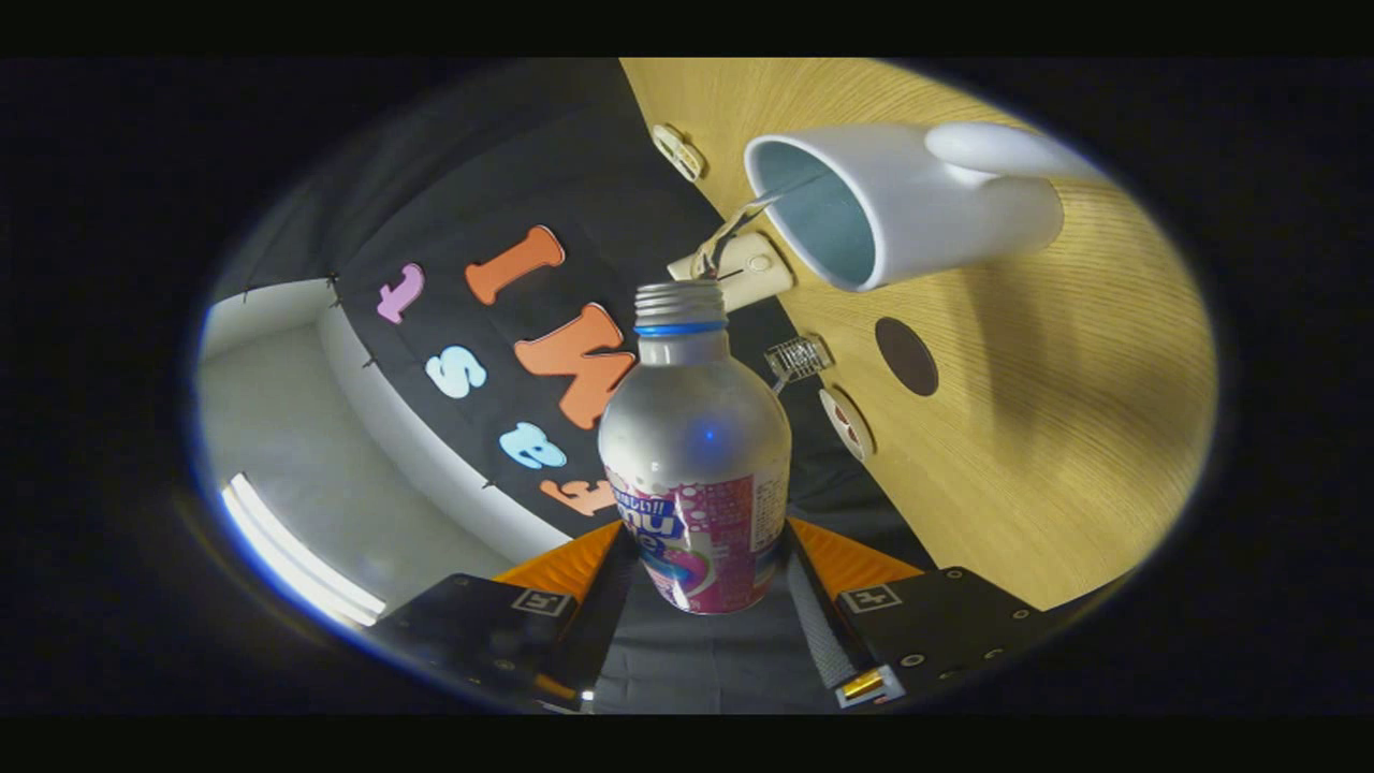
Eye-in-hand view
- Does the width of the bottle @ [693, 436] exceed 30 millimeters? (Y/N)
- Y
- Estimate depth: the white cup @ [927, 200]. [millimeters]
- 61 millimeters from the camera.
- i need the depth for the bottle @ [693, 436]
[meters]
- The depth is 0.097 meters.
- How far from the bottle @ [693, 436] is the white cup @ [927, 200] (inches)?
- Best guess: 3.9 inches.
